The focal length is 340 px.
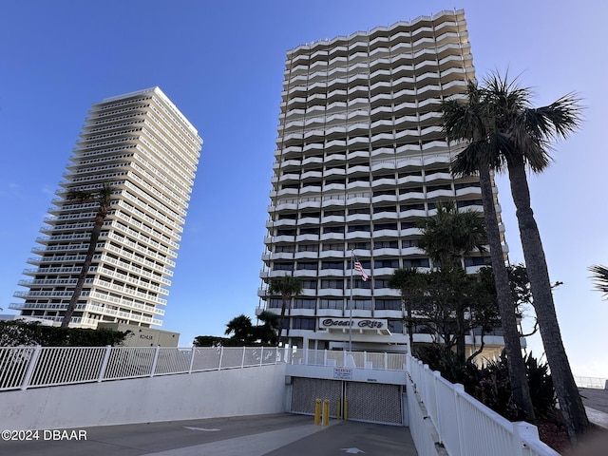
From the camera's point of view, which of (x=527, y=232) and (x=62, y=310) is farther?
(x=62, y=310)

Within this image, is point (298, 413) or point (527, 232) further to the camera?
point (298, 413)

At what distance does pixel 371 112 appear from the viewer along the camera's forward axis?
62.3 m

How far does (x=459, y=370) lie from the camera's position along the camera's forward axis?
12.4 metres

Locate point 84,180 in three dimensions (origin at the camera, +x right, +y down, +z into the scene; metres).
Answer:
(-50.84, -11.09, 79.50)

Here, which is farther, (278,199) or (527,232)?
(278,199)

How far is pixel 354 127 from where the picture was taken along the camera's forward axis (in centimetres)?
6181

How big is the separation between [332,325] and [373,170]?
30726 millimetres

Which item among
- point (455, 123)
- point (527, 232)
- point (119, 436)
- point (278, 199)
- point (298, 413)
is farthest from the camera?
point (278, 199)

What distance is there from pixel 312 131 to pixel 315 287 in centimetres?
3040

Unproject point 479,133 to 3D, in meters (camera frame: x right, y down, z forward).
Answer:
(7.22, -3.90, 14.17)

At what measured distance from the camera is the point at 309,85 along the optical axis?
70.6 m

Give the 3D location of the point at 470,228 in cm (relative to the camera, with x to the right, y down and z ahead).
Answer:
(1501, 4, 3095)

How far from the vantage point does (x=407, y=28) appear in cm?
6756

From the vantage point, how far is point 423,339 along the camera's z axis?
44.0 meters

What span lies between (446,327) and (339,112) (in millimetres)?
50644

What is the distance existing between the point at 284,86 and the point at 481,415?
7684cm

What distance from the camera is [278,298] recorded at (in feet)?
172

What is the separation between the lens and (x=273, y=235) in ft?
194

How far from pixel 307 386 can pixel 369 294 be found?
90.3 feet

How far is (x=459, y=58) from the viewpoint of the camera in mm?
59938

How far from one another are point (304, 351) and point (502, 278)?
48.9 ft

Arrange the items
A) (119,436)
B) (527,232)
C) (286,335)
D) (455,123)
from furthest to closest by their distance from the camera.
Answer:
(286,335), (455,123), (527,232), (119,436)
